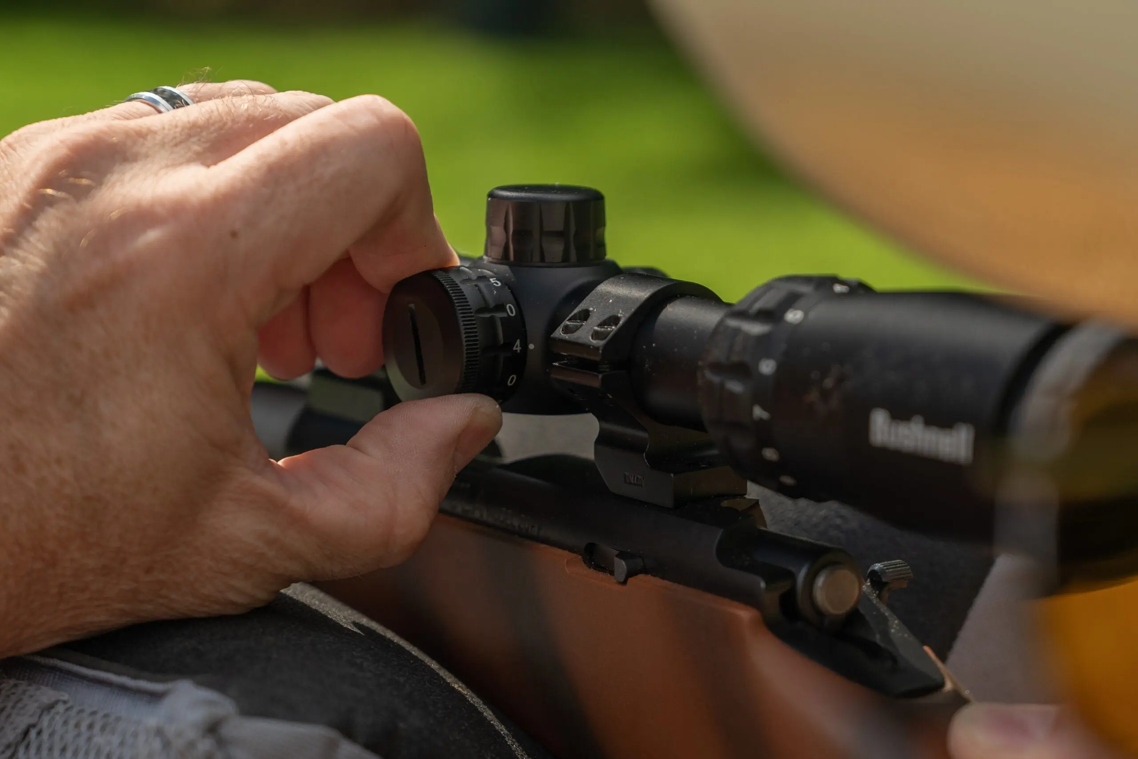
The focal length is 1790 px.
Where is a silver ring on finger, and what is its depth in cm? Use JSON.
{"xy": [163, 98], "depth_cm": 39.6}
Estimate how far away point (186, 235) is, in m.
0.352
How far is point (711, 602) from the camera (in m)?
0.359
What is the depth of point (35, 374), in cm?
34.8
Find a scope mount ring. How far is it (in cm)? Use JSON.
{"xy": [618, 407], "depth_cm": 37.6}
